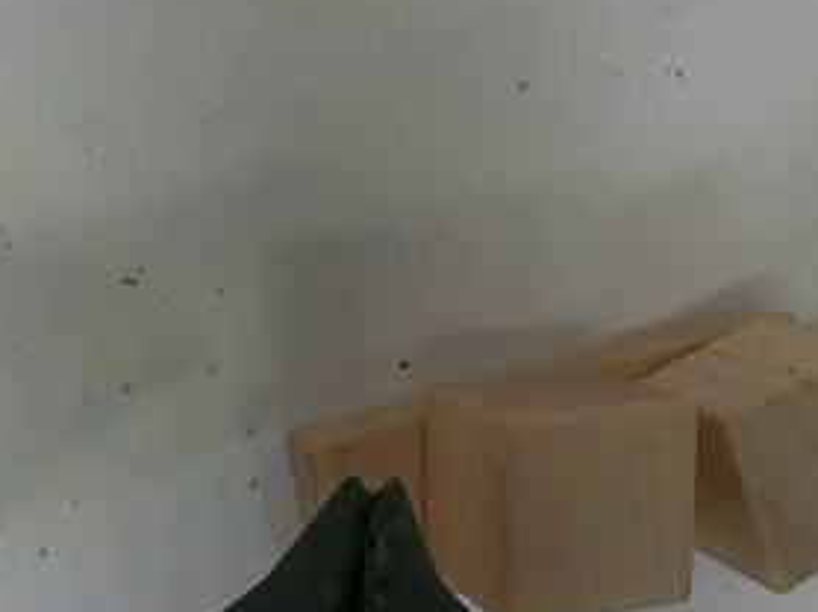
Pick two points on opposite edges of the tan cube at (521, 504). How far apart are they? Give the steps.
Physical size ≈ 3.8 cm
Edge pixels: (428, 504), (692, 504)
Size in pixels = 692 - 428 = 264 px
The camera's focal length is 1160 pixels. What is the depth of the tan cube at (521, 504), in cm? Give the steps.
Distance from the camera = focal length * physical size / size in pixels = 1160 * 3.8 / 264 = 16.7 cm
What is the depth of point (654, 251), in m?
0.204
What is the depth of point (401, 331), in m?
0.190
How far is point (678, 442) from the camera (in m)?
0.158
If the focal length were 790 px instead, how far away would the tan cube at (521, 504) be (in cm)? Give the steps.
Distance from the camera = focal length * physical size / size in pixels = 790 * 3.8 / 264 = 11.4 cm
